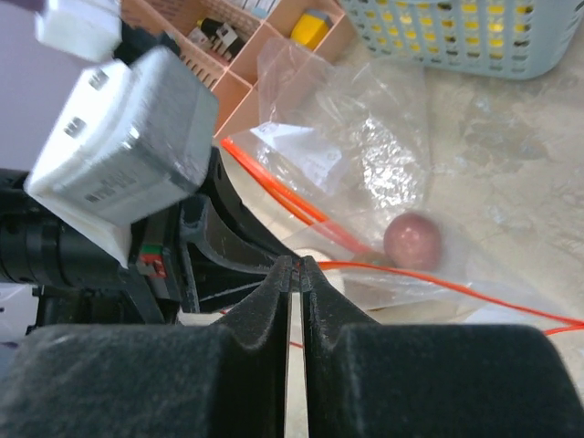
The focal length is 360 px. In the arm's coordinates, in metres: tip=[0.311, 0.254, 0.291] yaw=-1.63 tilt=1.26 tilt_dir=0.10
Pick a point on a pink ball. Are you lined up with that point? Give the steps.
Pink ball: at (412, 239)
Going straight down, the gripper lands at: (416, 312)
Offset right in the picture ≈ 0.011 m
Offset up in the picture ≈ 0.071 m
Picture right, in the arm's axes = (cos(yaw), sin(yaw)) = (cos(-1.63), sin(-1.63)) = (-0.059, -0.998)
Picture up, in the arm's axes = (-sin(yaw), cos(yaw)) = (0.998, -0.059)
Move = offset right × picture right + offset up × picture up = 0.011 × (-0.059, -0.998) + 0.071 × (0.998, -0.059) = (0.070, -0.015) m
Goal = tip + move = (0.311, 0.254) + (0.070, -0.015) = (0.381, 0.239) m
Length of the move = √(0.070² + (-0.015)²) = 0.072 m
Lined up (within 0.02 m)? 0.072 ≥ 0.02, so no
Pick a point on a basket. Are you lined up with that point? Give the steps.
Basket: at (504, 38)
Going straight down, the gripper lands at: (416, 312)
Offset right in the picture ≈ 0.124 m
Offset up in the picture ≈ 0.239 m
Picture right, in the arm's axes = (cos(yaw), sin(yaw)) = (cos(-1.63), sin(-1.63)) = (-0.059, -0.998)
Picture up, in the arm's axes = (-sin(yaw), cos(yaw)) = (0.998, -0.059)
Move = offset right × picture right + offset up × picture up = 0.124 × (-0.059, -0.998) + 0.239 × (0.998, -0.059) = (0.231, -0.138) m
Goal = tip + move = (0.311, 0.254) + (0.231, -0.138) = (0.542, 0.116) m
Length of the move = √(0.231² + (-0.138)²) = 0.269 m
Lined up (within 0.02 m)? 0.269 ≥ 0.02, so no
